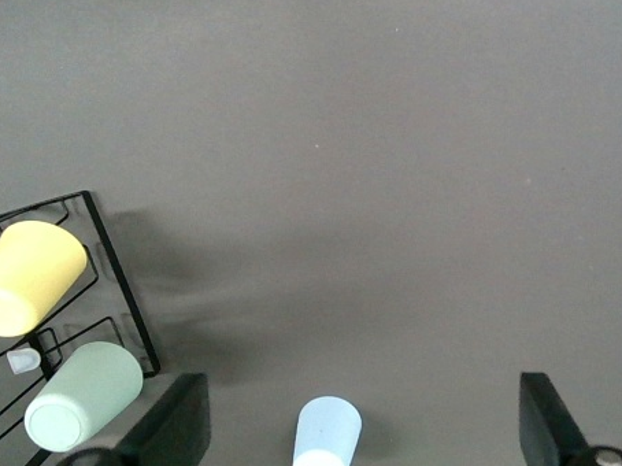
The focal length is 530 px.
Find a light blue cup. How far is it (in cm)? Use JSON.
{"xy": [328, 425], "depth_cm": 58.2}
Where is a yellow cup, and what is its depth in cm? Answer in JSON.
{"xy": [36, 258], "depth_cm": 46.7}
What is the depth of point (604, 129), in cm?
53.5
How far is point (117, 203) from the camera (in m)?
0.567
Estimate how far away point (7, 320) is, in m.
0.445
